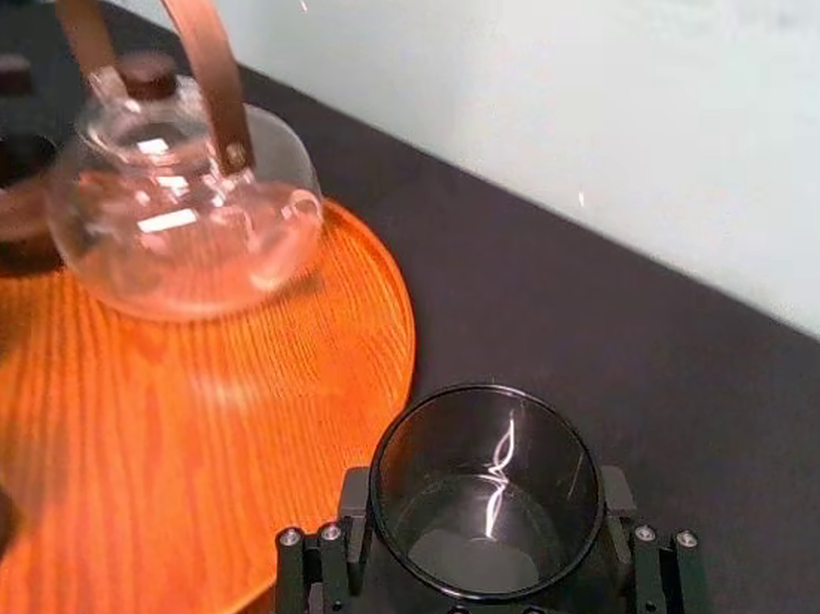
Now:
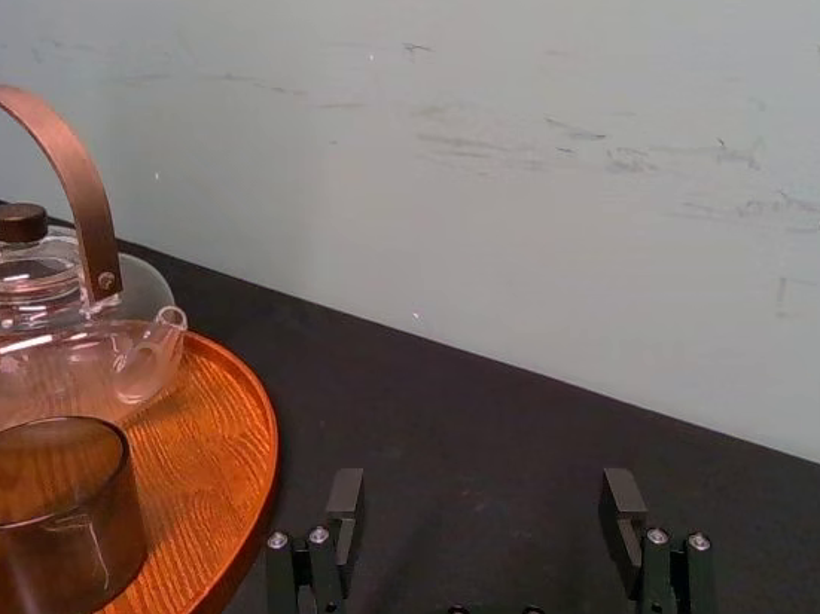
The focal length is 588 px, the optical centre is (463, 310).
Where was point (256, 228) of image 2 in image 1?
[407, 75]
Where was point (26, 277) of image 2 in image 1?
[159, 144]
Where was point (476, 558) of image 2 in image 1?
hidden
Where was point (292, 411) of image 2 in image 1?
[432, 306]
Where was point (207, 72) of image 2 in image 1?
out of view
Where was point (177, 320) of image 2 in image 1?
[311, 208]
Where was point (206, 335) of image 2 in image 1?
[346, 206]
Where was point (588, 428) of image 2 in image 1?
[779, 376]
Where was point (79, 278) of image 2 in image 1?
[209, 150]
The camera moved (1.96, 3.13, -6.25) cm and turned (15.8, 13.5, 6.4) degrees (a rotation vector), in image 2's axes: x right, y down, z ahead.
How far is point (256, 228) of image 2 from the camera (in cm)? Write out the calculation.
Match in image 1: (407, 75)
Lens distortion: small
Corrected for the turn = (407, 75) rotated by (-15.8, -13.5, -6.4) degrees = (252, 256)
Shift in y = 256 − 228 = 28 px
Pixels from centre = 256 − 310 = -54 px
Depth = (focal length × move down − pixels from centre × move ahead) ÷ shift = (588 × 3.13 − (-54) × (-6.25)) ÷ 28 = (1840.44 − 337.5) ÷ 28 = 1502.94 ÷ 28 = 53.7 cm
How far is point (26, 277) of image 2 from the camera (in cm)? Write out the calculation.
Match in image 1: (159, 144)
Lens distortion: small
Corrected for the turn = (159, 144) rotated by (-15.8, -13.5, -6.4) degrees = (-41, 345)
Shift in y = 345 − 277 = 68 px
Pixels from centre = 345 − 310 = 35 px
Depth = (focal length × move down − pixels from centre × move ahead) ÷ shift = (588 × 3.13 − 35 × (-6.25)) ÷ 68 = (1840.44 − (-218.75)) ÷ 68 = 2059.19 ÷ 68 = 30.3 cm
